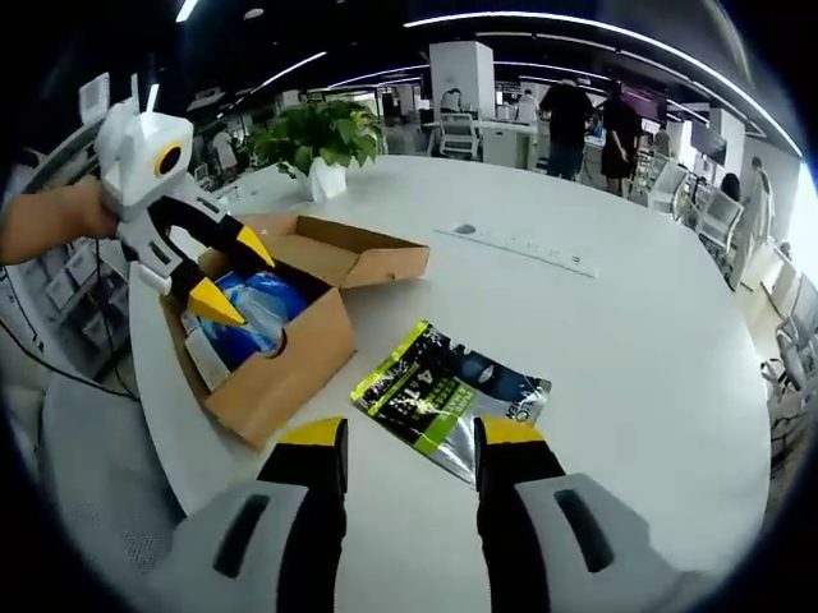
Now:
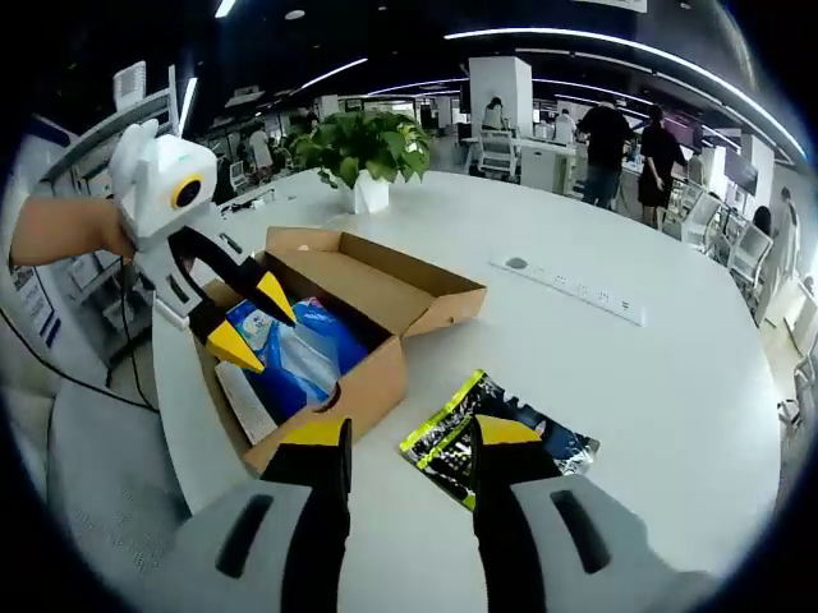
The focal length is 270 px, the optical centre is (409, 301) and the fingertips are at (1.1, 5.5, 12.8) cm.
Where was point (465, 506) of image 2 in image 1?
[418, 451]
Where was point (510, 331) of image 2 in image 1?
[456, 287]
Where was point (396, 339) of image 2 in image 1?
[335, 290]
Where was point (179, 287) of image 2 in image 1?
[161, 251]
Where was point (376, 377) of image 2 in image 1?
[320, 326]
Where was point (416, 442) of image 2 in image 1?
[365, 390]
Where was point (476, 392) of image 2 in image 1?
[422, 342]
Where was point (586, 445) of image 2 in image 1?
[537, 386]
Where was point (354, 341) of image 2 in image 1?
[301, 299]
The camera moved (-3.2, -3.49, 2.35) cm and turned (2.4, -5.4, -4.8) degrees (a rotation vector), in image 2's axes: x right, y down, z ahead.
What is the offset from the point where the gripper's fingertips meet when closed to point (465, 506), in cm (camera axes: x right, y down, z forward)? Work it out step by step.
In image 1: (418, 451)
Lens distortion: too large to triangulate
Estimated depth ≈ 17.1 cm
Right of the camera ≈ 4.7 cm
Down from the camera ≈ 16.9 cm
From the fingertips = (right, down, depth) - fingertips = (4.7, 16.9, 17.1) - (1.1, 5.5, 12.8) = (3.6, 11.4, 4.3) cm
Would closing now pinch that exact spot? no
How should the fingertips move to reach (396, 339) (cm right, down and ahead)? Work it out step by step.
In image 1: (335, 290)
Lens distortion: small
Corrected for the turn = (335, 290) rotated by (-2.4, 5.4, 4.8) degrees = (362, 296)
Parallax in y = 296 - 339 = -43 px
Pixels from centre = 296 - 301 = -5 px
Depth = (focal length · move down - pixels from centre · move ahead) / parallax = (270 · (-3.49) - (-5) · 2.35) / (-43) = (-942.3 - (-11.75)) / (-43) = -930.55 / (-43) = 21.6 cm
Right of the camera = (x - centre x) · depth / focal length = (396 - 409) · 21.6 / 270 = -1.0 cm
Down from the camera = (y - centre y) · depth / focal length = (339 - 301) · 21.6 / 270 = 3.0 cm
From the fingertips = (right, down, depth) - fingertips = (-1.0, 3.0, 21.6) - (1.1, 5.5, 12.8) = (-2.1, -2.5, 8.8) cm
Would closing now pinch that exact spot? no
